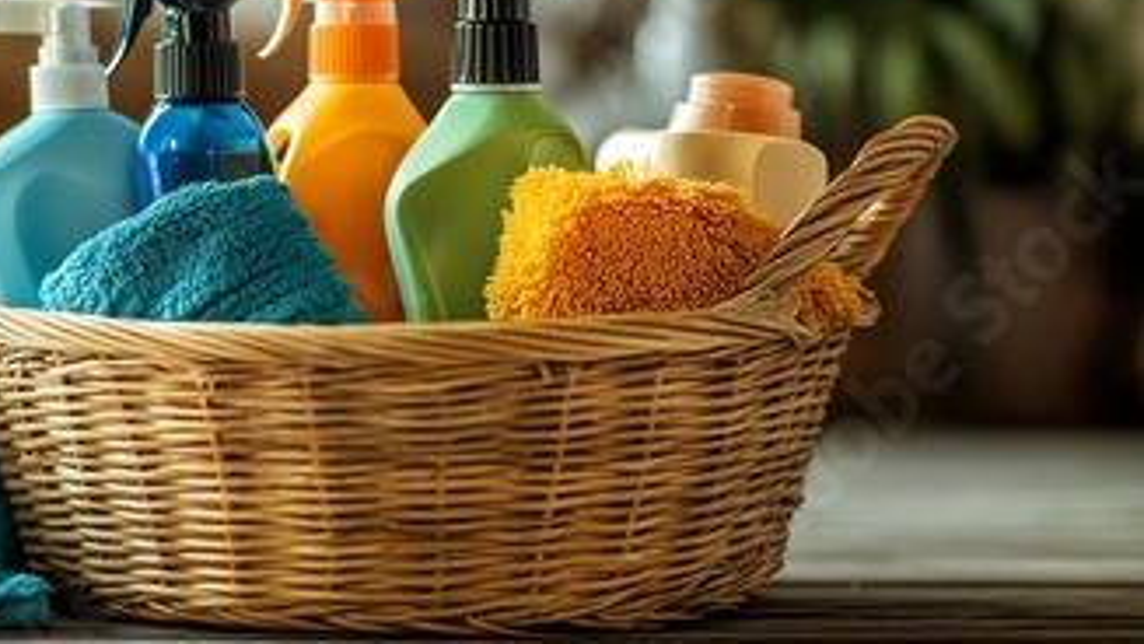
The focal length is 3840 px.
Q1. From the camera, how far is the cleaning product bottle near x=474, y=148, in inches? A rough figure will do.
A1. The cleaning product bottle near x=474, y=148 sits about 63in away.

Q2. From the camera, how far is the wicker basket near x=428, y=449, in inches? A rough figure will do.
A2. The wicker basket near x=428, y=449 sits about 60in away.

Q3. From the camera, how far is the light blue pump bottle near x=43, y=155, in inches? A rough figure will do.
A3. The light blue pump bottle near x=43, y=155 sits about 65in away.

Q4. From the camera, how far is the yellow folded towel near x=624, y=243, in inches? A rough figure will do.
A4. The yellow folded towel near x=624, y=243 sits about 61in away.

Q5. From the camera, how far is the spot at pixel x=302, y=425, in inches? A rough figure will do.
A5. The spot at pixel x=302, y=425 sits about 60in away.

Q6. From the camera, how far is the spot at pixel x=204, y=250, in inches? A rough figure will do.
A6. The spot at pixel x=204, y=250 sits about 62in away.

